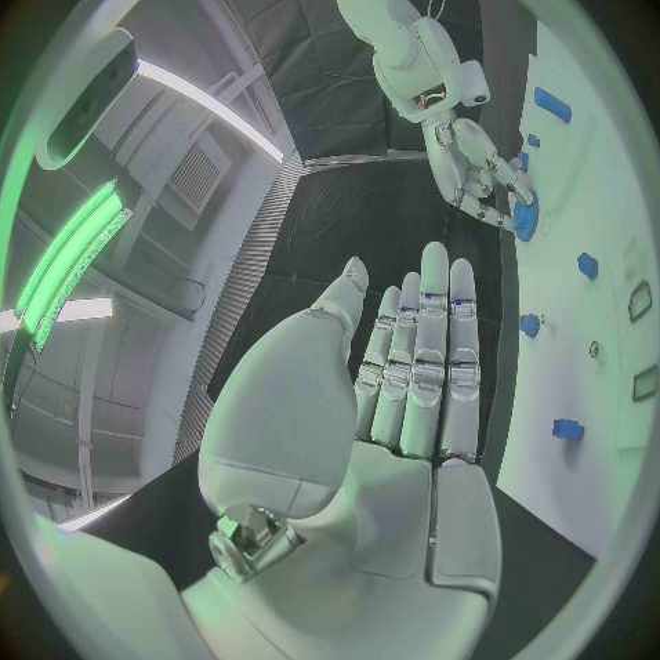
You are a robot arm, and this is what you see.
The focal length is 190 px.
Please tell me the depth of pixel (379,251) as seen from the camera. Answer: 82.8 cm.
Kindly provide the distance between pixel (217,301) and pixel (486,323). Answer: 174.8 cm.
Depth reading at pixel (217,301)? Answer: 137.5 cm.
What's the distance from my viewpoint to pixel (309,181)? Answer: 117.8 cm.
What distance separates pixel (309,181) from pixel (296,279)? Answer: 66.0 cm.
